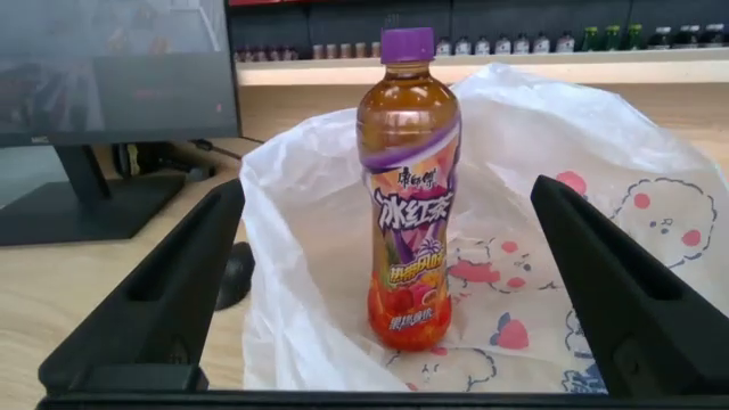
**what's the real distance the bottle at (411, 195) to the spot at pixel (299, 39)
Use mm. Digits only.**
1814

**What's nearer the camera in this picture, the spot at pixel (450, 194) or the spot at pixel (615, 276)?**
spot at pixel (615, 276)

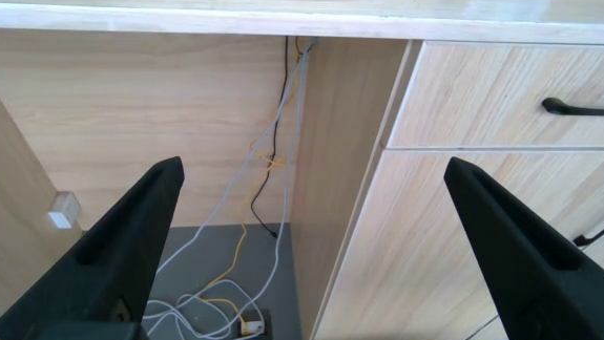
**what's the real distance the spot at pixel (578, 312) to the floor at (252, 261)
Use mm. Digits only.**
1117

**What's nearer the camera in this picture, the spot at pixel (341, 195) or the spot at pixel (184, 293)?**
spot at pixel (341, 195)

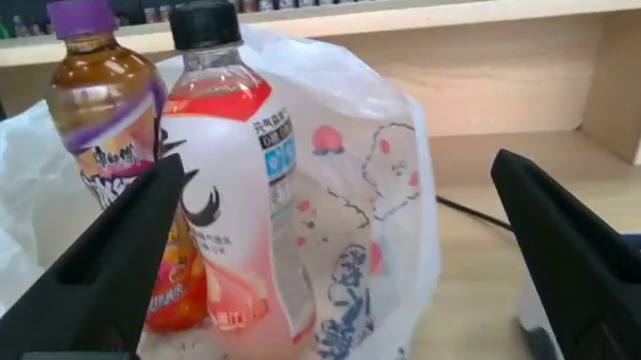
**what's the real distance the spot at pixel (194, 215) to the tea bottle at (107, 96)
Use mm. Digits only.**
80

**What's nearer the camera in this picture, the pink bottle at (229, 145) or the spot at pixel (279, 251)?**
pink bottle at (229, 145)

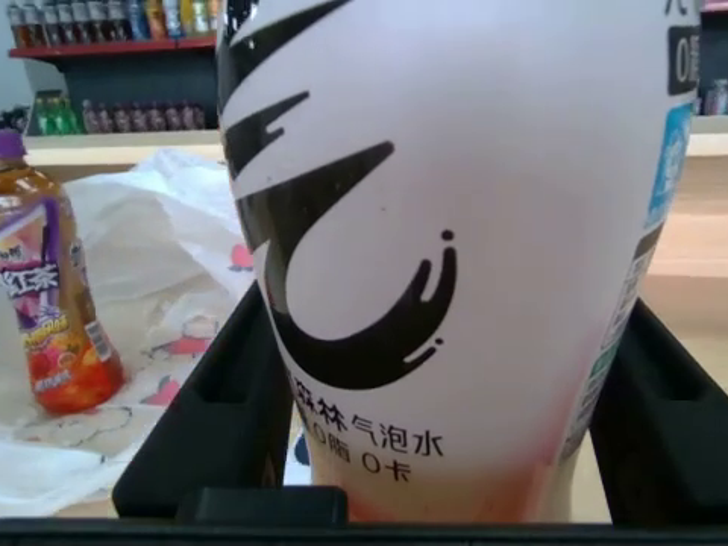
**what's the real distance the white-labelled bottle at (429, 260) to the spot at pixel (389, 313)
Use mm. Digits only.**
10

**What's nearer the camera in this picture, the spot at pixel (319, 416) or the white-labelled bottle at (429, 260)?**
white-labelled bottle at (429, 260)

